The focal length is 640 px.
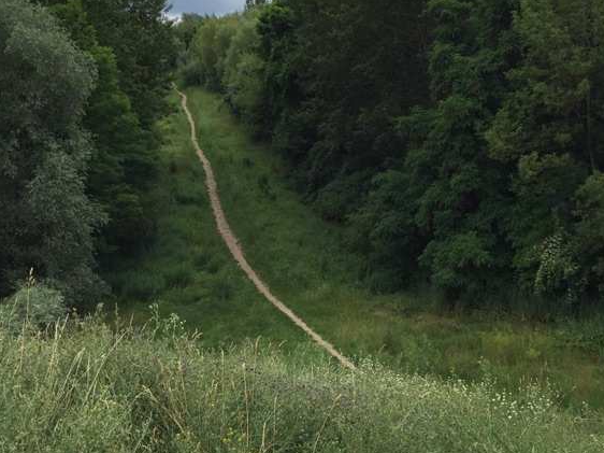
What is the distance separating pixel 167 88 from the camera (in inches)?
1454

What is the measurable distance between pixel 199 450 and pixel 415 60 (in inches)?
898

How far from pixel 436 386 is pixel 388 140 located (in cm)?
2069

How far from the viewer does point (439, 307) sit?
19.4m

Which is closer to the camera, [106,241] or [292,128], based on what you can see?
[106,241]

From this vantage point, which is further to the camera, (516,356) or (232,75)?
(232,75)

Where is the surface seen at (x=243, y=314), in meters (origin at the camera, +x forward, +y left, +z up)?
(19.03, 1.74, -2.61)

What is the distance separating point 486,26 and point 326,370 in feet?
53.3

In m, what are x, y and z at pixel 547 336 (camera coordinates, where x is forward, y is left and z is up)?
(15.59, -5.90, -2.64)

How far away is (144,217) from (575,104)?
15.7 m

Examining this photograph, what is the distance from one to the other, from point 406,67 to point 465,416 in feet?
70.9

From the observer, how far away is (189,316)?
18855 mm

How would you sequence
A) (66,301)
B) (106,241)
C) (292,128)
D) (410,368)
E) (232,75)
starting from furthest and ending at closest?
(232,75), (292,128), (106,241), (66,301), (410,368)

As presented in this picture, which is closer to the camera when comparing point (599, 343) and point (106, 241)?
point (599, 343)

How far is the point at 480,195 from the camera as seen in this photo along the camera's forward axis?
19.8m

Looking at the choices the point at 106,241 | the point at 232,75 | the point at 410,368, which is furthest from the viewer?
the point at 232,75

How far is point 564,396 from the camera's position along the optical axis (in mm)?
11578

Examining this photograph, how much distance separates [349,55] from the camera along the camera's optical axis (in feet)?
85.4

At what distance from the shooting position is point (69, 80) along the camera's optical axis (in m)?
16.4

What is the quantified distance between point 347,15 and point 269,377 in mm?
21782

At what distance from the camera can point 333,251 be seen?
25409 millimetres

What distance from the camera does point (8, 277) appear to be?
16552 mm

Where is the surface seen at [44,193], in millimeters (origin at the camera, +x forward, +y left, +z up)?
(15919, 6399, 828)
